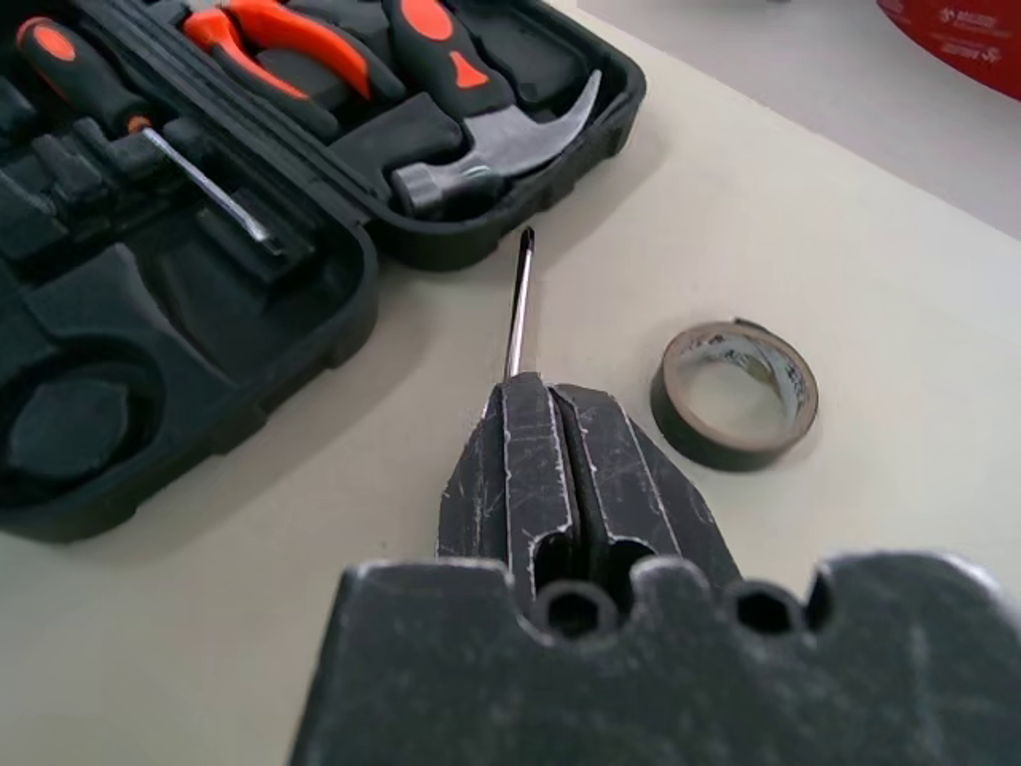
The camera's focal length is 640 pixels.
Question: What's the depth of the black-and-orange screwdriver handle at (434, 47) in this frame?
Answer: Approximately 0.267 meters.

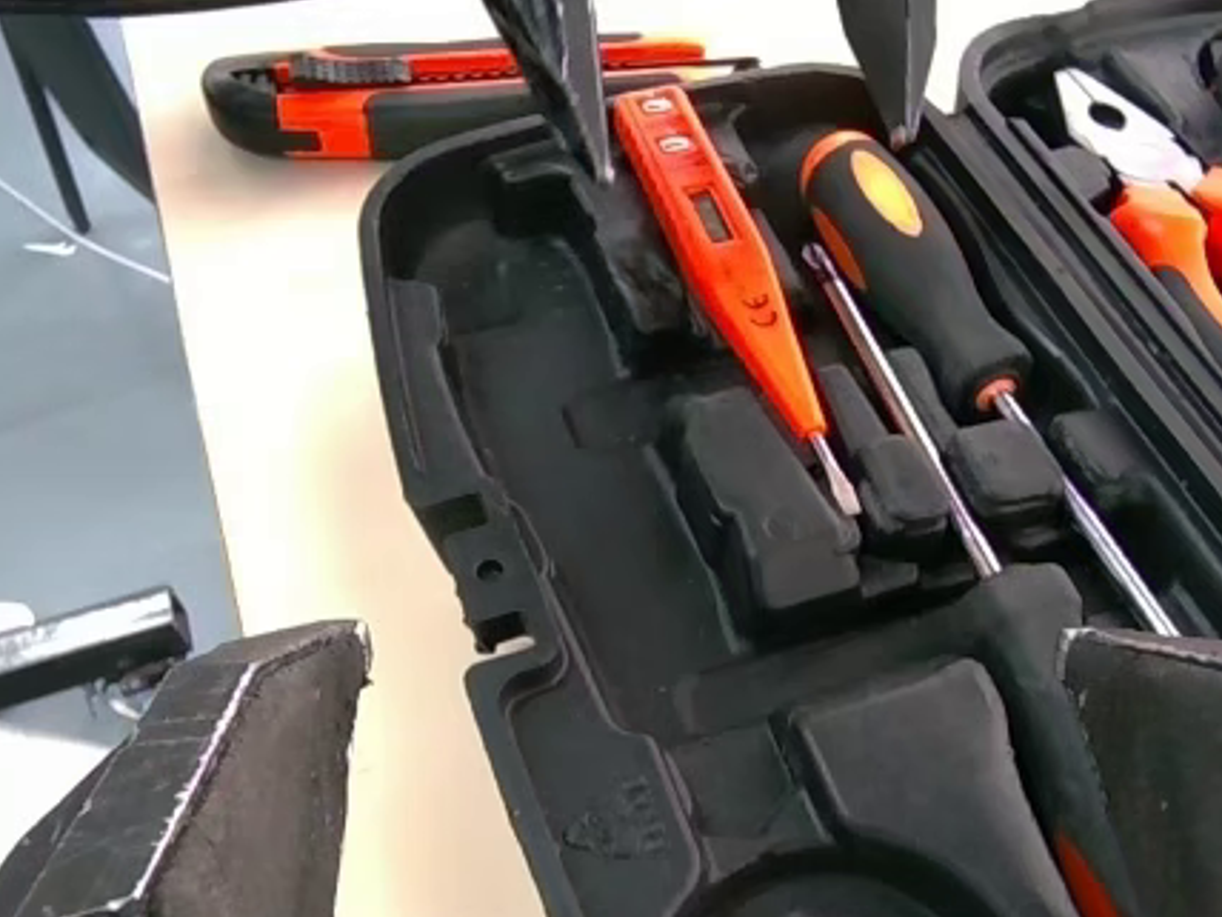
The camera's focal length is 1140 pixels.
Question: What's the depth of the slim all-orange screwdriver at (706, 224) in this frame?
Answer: Approximately 0.240 meters.

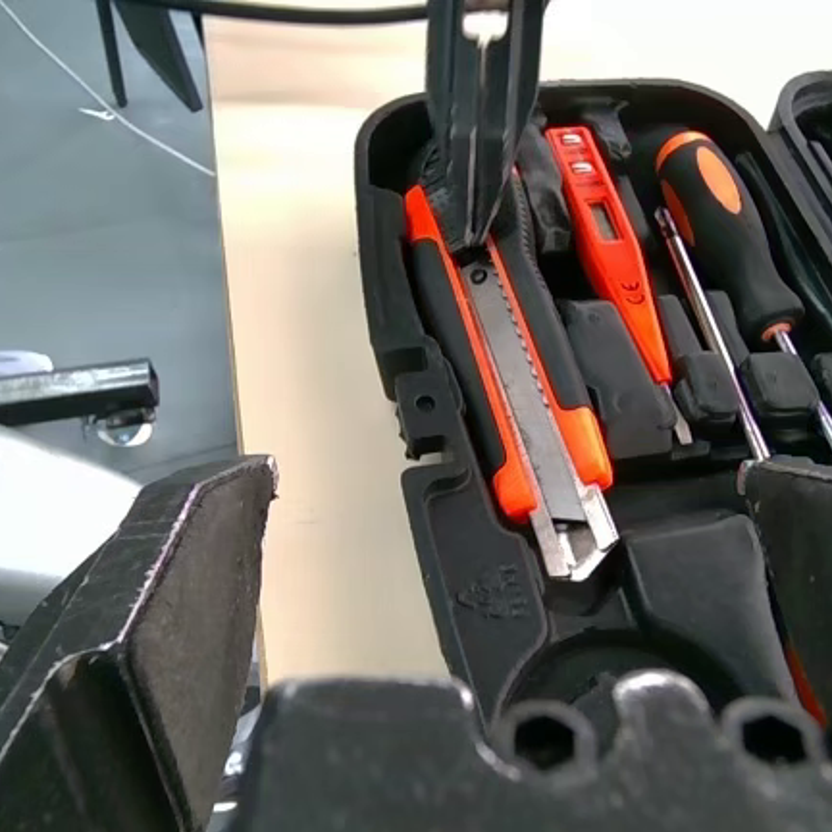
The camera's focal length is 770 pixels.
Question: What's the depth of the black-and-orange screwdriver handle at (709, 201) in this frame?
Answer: Approximately 0.244 meters.

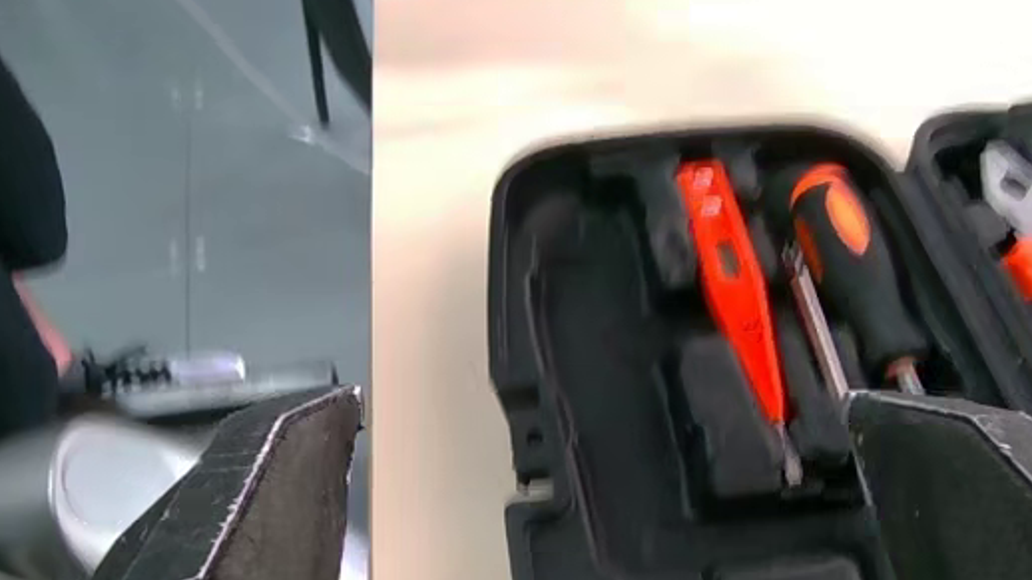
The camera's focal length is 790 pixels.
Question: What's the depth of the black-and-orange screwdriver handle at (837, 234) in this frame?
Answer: Approximately 0.257 meters.

